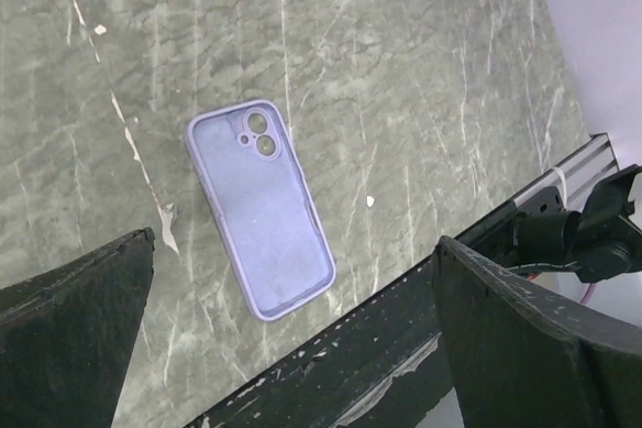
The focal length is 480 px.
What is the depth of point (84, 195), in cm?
28.4
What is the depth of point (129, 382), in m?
0.285
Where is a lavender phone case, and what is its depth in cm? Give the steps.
Position in the image: (261, 207)
Edges: (225, 107), (300, 306)
Size in the image = √((300 − 225)² + (306 − 107)²) = 213 px
Real size ≈ 15.5 cm
Distance from the camera = focal length × real size ÷ size in the image = 480 × 15.5 ÷ 213 = 34.9 cm
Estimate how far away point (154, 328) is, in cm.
29.7
